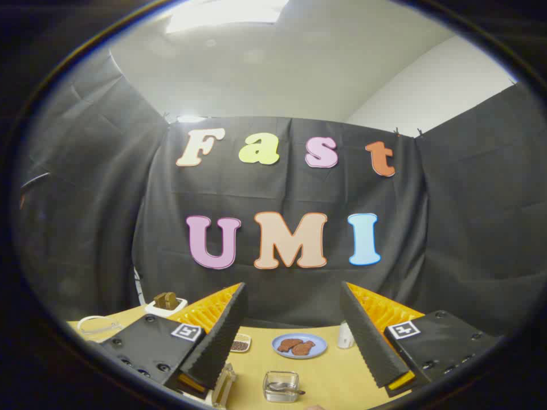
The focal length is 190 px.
<question>what is distance of the surface at (340, 108) to the camera
[A] 161.7 cm [B] 239.5 cm</question>
<answer>B</answer>
<question>Tell me which of the surface at (269, 199) and the surface at (308, 286) is more distant from the lens.
[A] the surface at (269, 199) [B] the surface at (308, 286)</question>
<answer>A</answer>
<question>What's the depth of the surface at (305, 197) in this frame?
[A] 48.8 cm [B] 199.5 cm [C] 98.7 cm [D] 403.5 cm</question>
<answer>C</answer>
<question>In this photo, does the surface at (306, 285) lie less than 160 cm from the point the shot was taken from?
[A] No [B] Yes</question>
<answer>B</answer>
<question>What's the depth of the surface at (316, 303) in this frame?
[A] 39.3 cm [B] 9.8 cm [C] 78.6 cm [D] 19.7 cm</question>
<answer>C</answer>
<question>Give an estimate of the distance between the surface at (306, 285) and the surface at (305, 197).
[A] 31.0 cm [B] 52.0 cm [C] 18.5 cm</question>
<answer>B</answer>
<question>Distance of the surface at (139, 210) from the lens?
[A] 99.1 cm [B] 46.6 cm [C] 144.6 cm [D] 68.0 cm</question>
<answer>A</answer>
